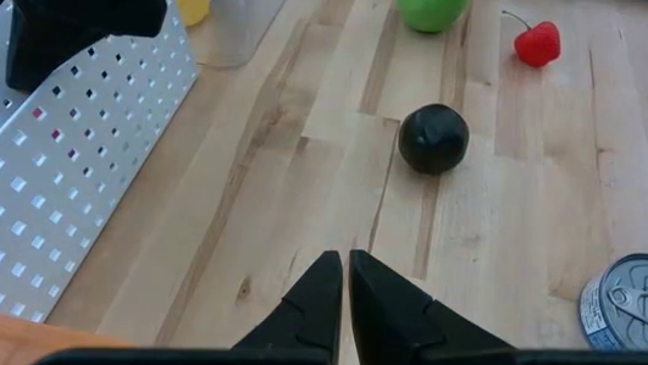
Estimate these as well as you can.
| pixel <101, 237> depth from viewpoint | 31cm |
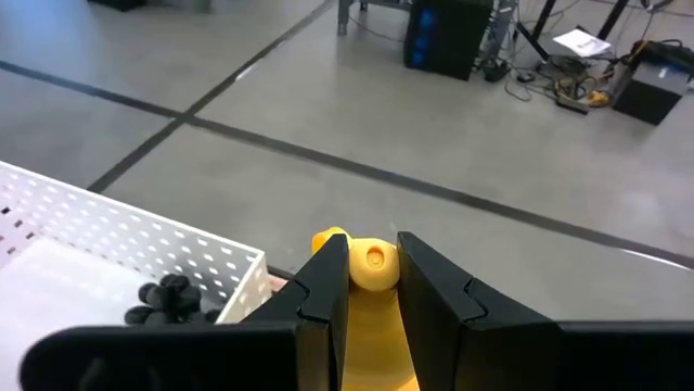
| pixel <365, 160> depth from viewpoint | 182cm |
